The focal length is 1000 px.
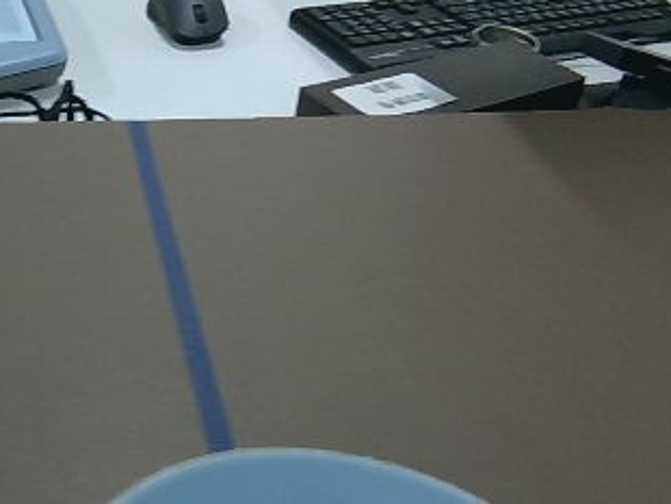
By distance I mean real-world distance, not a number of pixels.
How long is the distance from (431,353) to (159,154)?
0.630 ft

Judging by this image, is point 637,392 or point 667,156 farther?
point 667,156

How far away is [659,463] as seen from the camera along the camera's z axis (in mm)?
405

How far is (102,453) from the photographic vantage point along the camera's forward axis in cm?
35.7

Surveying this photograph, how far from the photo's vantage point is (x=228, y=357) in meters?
0.41

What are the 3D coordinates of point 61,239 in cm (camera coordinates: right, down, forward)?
(-12.7, -0.6, 45.6)

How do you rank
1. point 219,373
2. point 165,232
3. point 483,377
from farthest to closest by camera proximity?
1. point 165,232
2. point 483,377
3. point 219,373

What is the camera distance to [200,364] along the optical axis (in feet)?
1.33

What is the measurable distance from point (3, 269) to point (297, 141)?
0.655 ft

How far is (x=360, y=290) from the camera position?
1.520ft

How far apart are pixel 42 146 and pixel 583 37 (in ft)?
1.88

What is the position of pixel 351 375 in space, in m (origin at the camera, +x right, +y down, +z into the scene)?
(0.006, 0.050, 0.415)

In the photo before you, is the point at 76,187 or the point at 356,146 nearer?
the point at 76,187

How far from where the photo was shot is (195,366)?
15.86 inches

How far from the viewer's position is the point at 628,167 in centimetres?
60.9

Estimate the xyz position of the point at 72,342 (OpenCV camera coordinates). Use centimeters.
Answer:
(-10.7, 3.7, 40.0)

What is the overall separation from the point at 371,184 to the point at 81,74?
1.225 feet

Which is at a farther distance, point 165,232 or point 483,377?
point 165,232

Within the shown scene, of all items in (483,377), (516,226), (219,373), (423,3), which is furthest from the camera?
(423,3)

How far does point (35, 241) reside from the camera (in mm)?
451

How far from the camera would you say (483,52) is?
2.633ft

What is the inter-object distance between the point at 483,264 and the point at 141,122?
0.676ft

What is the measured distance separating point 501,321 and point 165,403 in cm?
16.3
